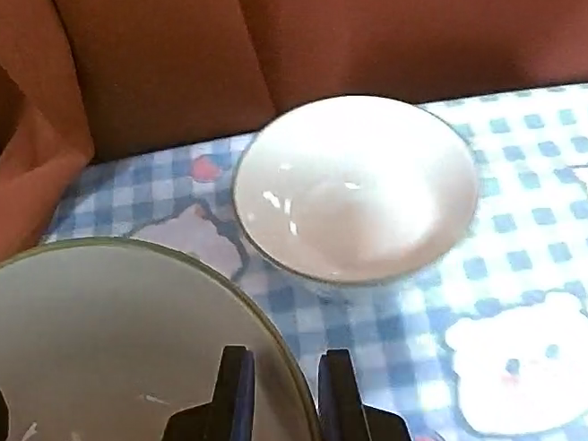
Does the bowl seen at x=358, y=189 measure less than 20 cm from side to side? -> Yes.
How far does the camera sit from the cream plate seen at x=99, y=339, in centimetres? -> From the lens, the cream plate seen at x=99, y=339 is about 14.8 cm away.
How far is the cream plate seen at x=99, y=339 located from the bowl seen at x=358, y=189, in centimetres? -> The Euclidean distance from the cream plate seen at x=99, y=339 to the bowl seen at x=358, y=189 measures 20.8 cm.
